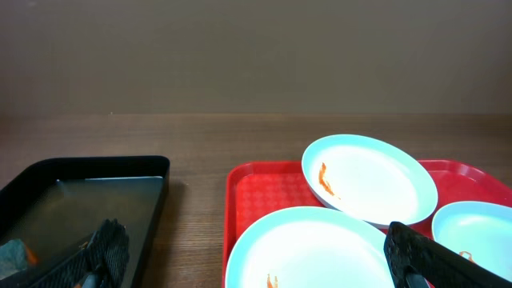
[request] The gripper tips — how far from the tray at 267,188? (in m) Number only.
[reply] 0.284
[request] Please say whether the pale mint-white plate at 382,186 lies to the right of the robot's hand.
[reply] yes
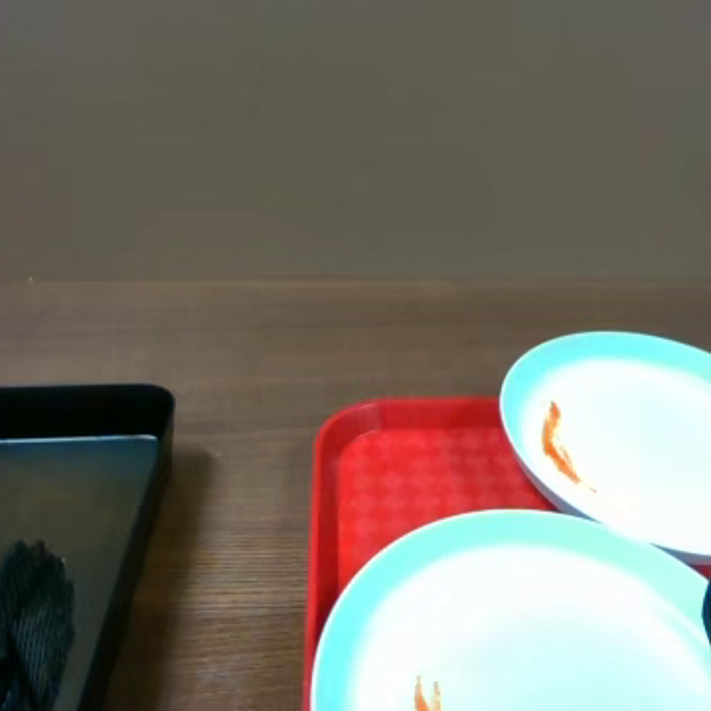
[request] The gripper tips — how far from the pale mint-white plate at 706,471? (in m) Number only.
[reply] 0.338
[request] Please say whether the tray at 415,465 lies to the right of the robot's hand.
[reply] yes
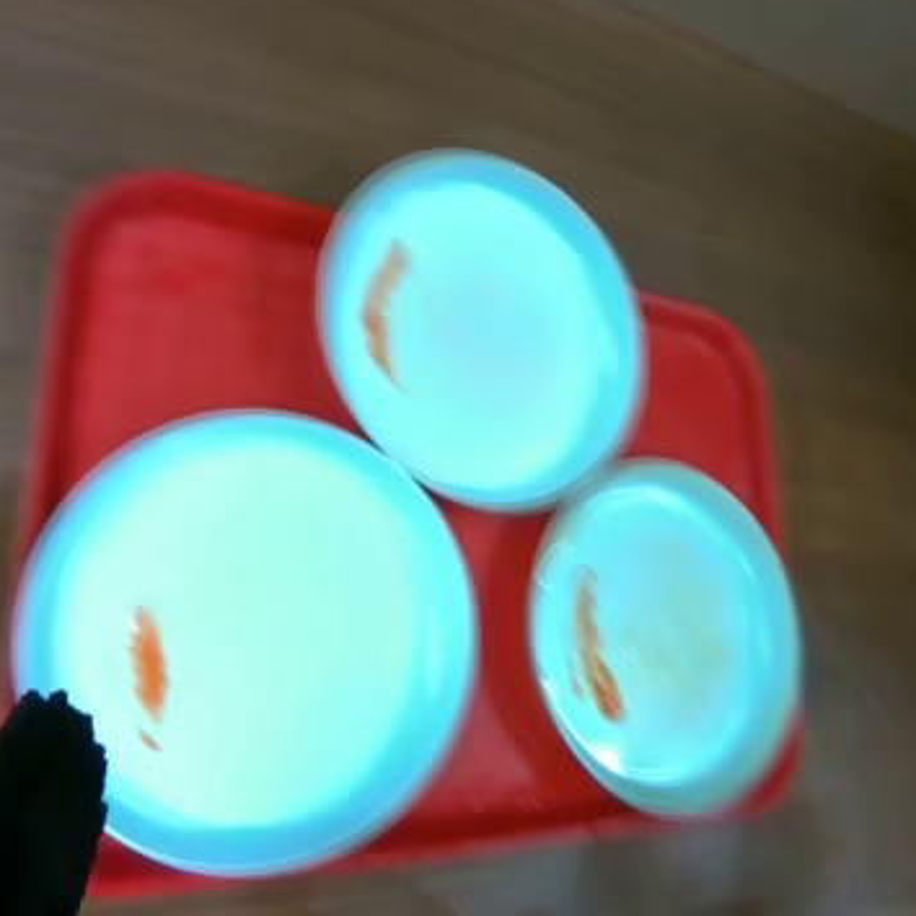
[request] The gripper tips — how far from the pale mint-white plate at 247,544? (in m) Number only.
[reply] 0.292
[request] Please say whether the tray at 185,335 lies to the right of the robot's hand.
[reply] no
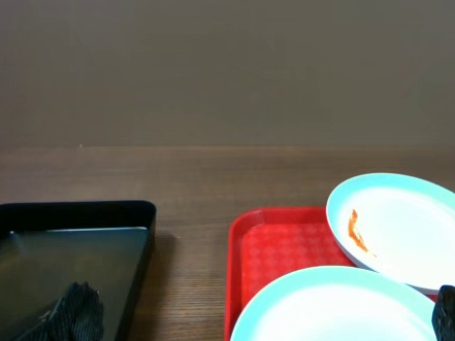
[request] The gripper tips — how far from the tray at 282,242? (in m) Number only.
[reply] 0.284
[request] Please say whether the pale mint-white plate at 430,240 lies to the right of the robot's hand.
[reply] yes
